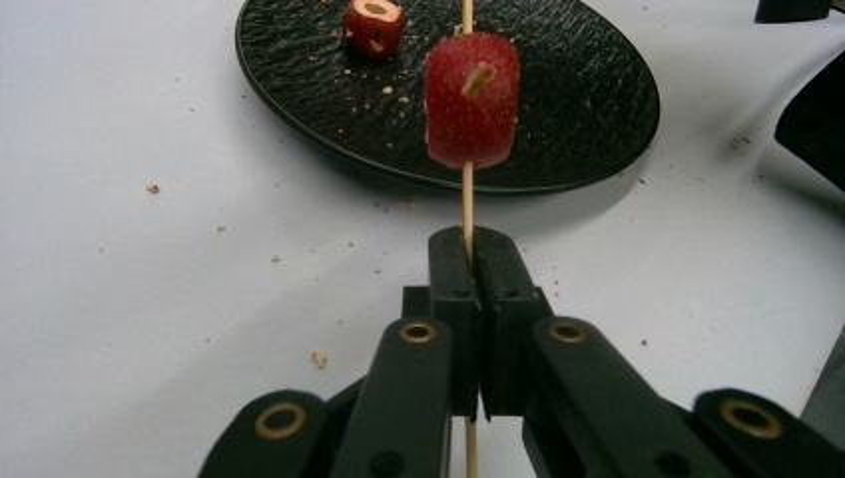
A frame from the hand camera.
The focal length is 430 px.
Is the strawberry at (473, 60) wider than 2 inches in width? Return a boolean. false
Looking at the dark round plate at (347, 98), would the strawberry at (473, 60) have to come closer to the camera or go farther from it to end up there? farther
